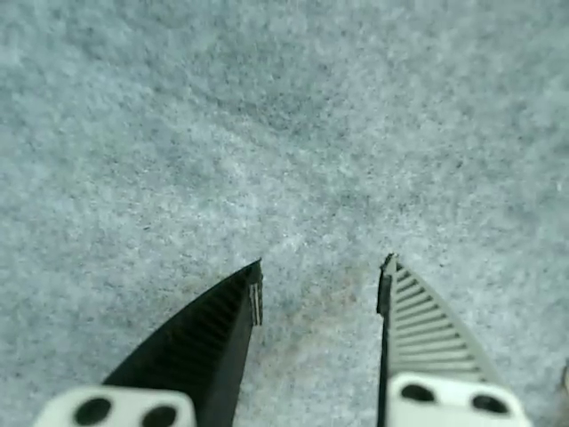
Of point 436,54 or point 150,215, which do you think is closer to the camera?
point 436,54

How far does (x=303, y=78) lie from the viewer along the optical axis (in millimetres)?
117

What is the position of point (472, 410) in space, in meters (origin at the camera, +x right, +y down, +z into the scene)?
(0.033, 0.035, 0.071)

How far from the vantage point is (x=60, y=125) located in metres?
0.124

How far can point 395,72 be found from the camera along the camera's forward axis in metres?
0.116

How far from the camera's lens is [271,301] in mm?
153

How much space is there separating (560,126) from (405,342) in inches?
3.35

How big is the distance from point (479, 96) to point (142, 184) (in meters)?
0.107

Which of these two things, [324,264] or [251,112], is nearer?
[251,112]

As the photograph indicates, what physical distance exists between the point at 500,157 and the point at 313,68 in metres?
0.065

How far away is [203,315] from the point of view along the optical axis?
0.104 m

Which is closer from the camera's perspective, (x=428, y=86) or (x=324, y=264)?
(x=428, y=86)

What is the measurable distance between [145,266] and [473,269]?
119mm

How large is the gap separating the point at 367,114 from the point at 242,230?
0.186 feet

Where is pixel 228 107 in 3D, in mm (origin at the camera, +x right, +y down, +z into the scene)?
(-17, -32, 121)

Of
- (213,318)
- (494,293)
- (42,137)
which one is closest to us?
(213,318)

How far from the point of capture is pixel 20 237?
142 mm

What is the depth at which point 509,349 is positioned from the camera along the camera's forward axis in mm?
162

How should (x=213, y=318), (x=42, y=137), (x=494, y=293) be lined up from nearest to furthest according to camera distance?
(x=213, y=318) → (x=42, y=137) → (x=494, y=293)

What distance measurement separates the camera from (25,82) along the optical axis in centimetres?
11.9

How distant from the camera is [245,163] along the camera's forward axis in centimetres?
12.9

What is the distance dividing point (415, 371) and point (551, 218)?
89 millimetres

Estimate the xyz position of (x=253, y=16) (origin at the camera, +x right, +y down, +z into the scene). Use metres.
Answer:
(-0.008, -0.054, 0.110)
